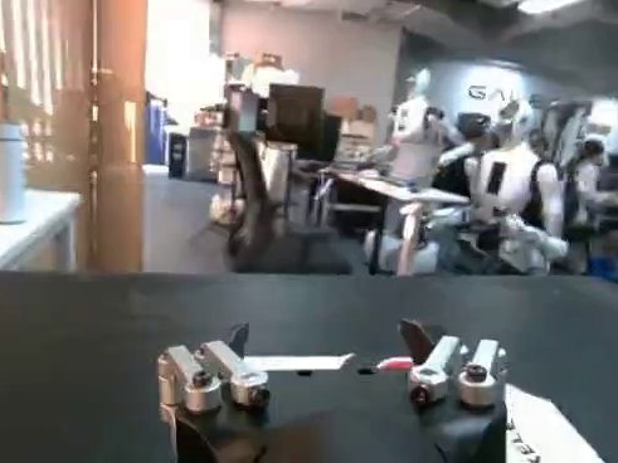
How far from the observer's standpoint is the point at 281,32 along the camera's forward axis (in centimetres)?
576.9

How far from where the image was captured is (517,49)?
5.66 metres

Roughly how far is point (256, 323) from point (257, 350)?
61 mm

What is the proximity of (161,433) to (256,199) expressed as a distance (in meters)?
1.42

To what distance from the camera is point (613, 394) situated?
0.45 meters

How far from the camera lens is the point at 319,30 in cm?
580.0

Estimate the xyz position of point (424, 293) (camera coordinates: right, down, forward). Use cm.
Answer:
(18.9, 10.1, 67.6)

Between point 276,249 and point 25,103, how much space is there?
1339 millimetres

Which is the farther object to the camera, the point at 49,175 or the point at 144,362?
the point at 49,175

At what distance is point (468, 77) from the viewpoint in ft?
19.21

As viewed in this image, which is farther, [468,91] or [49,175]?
[468,91]

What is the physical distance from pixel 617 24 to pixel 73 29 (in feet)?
20.14

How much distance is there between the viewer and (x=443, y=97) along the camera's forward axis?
19.474 feet

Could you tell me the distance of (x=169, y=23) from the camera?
5.42m

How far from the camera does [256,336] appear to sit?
0.50m

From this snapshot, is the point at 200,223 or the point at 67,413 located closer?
the point at 67,413

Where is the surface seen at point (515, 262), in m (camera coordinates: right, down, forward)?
(1.076, 0.160, 2.161)

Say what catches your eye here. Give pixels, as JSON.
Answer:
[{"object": "shirt", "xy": [297, 362]}]
